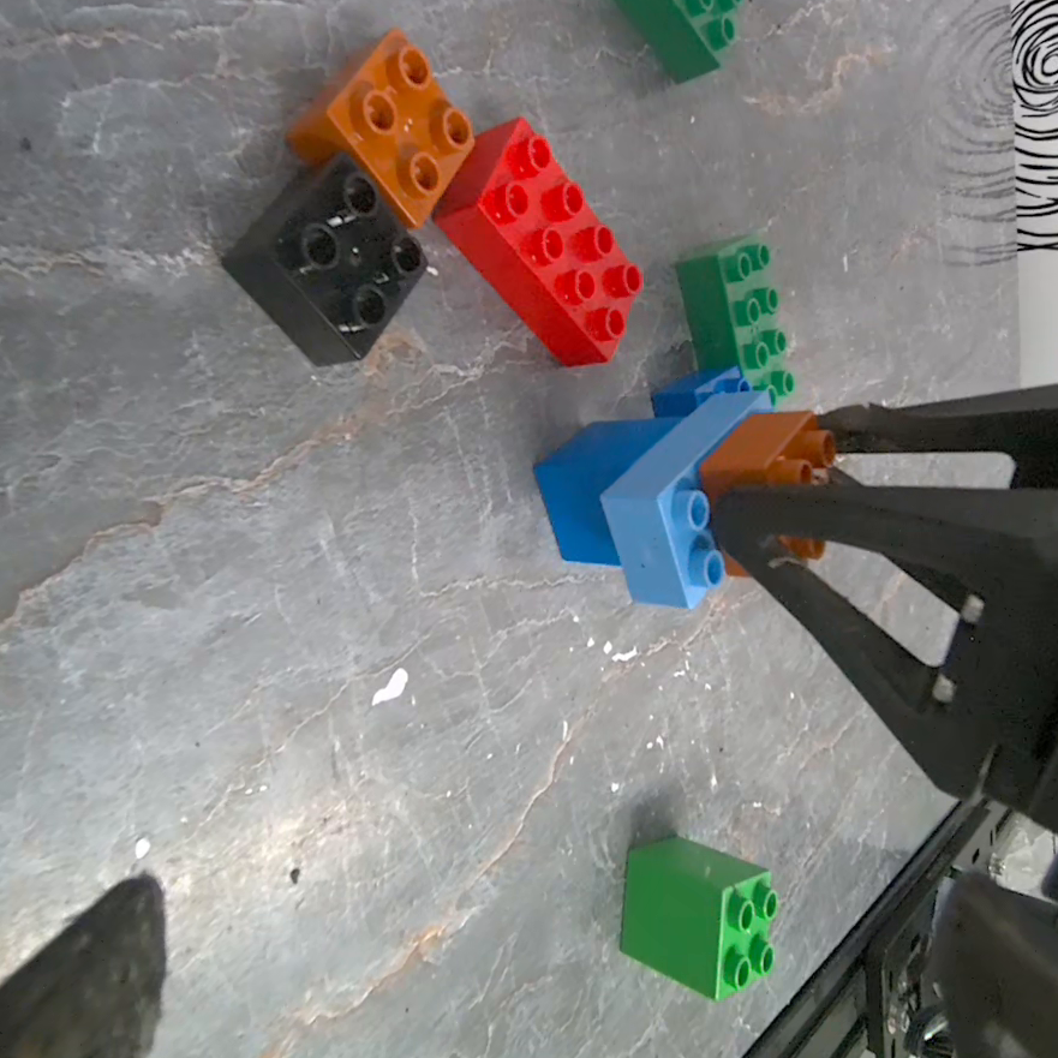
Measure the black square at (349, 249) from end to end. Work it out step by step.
Physical size ~ 3.5 cm
Endpoints: (274, 320), (391, 211)
Size in pixels = sqrt((391 - 274)**2 + (320 - 211)**2) = 160 px
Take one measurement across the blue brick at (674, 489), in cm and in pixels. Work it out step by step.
Physical size ~ 5.5 cm
Endpoints: (644, 603), (696, 409)
Size in pixels = sqrt((696 - 644)**2 + (603 - 409)**2) = 201 px
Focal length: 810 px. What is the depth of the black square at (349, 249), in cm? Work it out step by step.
Distance = focal length * physical size / size in pixels = 810 * 3.5 / 160 = 17.7 cm
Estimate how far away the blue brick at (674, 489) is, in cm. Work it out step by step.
Distance = focal length * physical size / size in pixels = 810 * 5.5 / 201 = 22.2 cm
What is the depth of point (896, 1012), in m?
0.42
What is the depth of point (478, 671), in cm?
23.1
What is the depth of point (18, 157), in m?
0.15
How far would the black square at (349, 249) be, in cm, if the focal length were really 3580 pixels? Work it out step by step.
Distance = focal length * physical size / size in pixels = 3580 * 3.5 / 160 = 78.3 cm
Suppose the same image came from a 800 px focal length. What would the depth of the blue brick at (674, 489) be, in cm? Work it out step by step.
Distance = focal length * physical size / size in pixels = 800 * 5.5 / 201 = 21.9 cm
